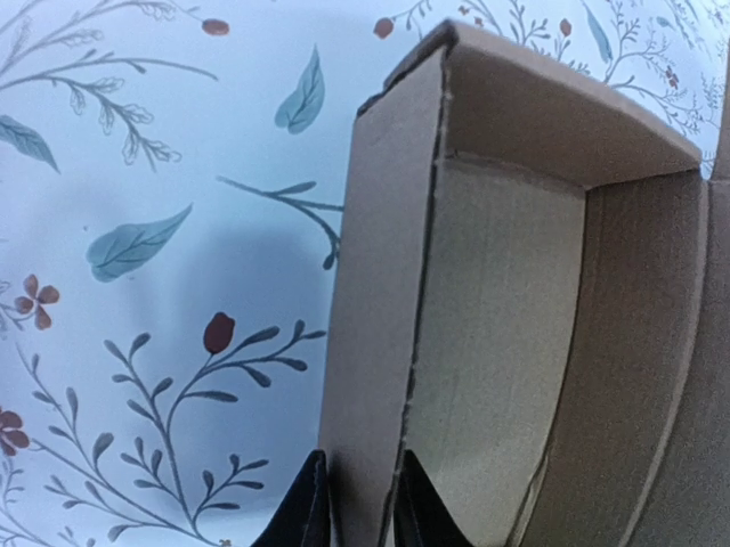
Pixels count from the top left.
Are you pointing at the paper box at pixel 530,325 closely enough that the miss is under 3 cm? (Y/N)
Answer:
N
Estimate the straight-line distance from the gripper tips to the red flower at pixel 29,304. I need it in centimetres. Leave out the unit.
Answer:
10.2
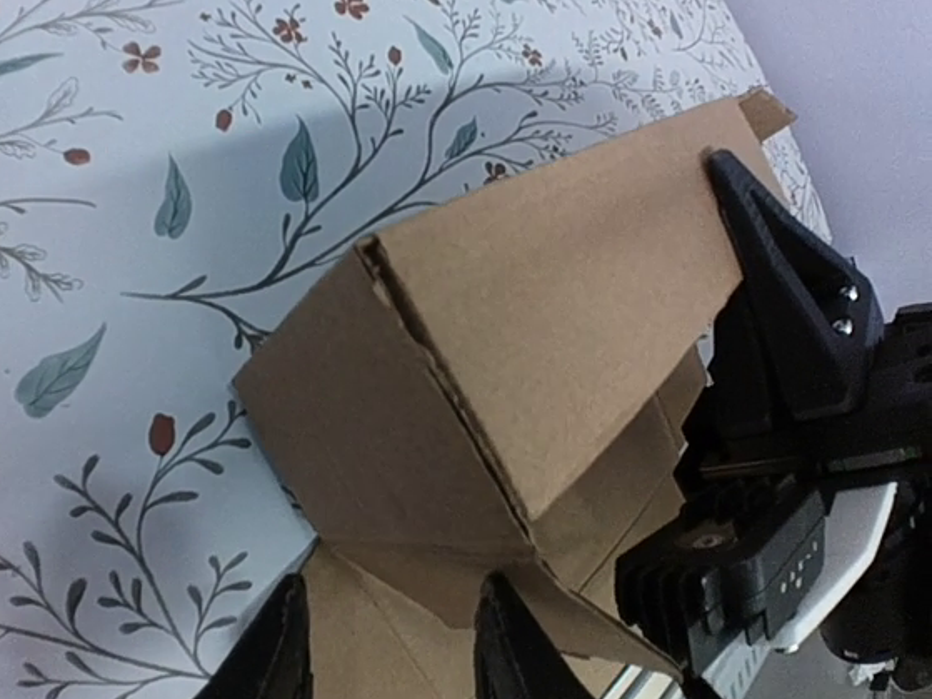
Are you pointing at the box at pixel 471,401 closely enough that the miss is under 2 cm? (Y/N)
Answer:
N
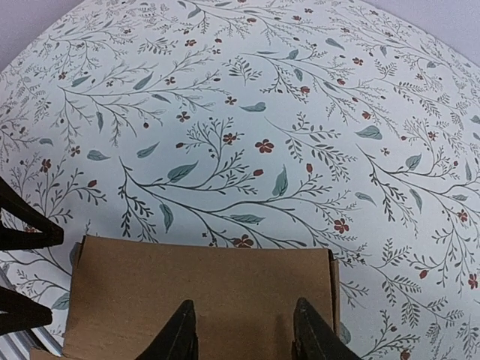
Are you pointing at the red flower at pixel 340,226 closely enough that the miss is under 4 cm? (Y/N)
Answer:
N
